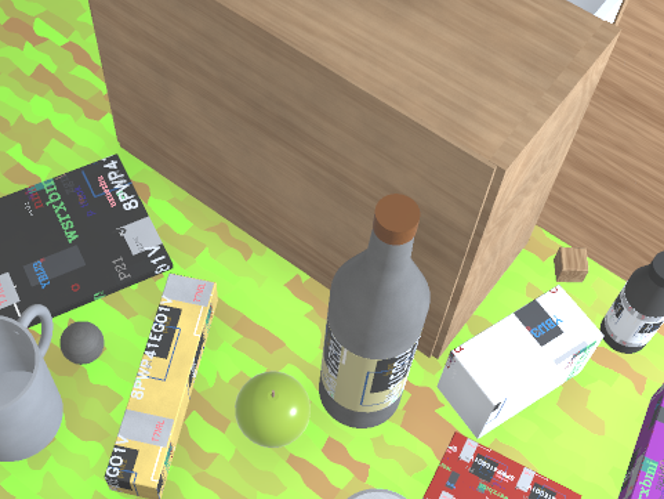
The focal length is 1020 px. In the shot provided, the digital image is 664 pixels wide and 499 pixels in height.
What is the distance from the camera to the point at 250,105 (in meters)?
0.831

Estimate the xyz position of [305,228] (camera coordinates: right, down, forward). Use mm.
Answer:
(-24, -19, 925)

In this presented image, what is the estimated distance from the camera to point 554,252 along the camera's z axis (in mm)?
1021

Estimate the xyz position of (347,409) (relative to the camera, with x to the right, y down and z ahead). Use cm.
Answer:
(1.3, 13.9, 88.4)

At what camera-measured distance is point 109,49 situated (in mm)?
915

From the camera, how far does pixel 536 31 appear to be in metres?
0.756

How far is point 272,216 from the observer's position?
3.113ft

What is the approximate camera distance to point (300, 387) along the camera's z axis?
2.878ft

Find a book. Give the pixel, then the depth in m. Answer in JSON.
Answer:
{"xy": [46, 246], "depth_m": 0.979}

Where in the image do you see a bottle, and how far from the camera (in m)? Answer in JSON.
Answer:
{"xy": [645, 303], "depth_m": 0.892}

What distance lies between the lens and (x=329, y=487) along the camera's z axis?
0.885 meters

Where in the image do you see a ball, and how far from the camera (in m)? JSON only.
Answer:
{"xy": [82, 342], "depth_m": 0.900}

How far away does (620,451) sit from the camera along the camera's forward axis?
36.18 inches
